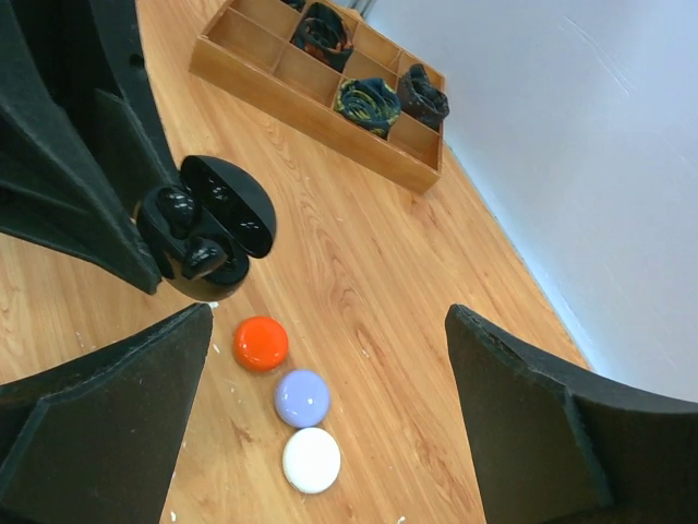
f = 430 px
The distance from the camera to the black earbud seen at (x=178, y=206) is 151 millimeters.
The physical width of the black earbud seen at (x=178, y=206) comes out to 12 millimeters.
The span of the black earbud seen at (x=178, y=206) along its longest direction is 18 millimeters.
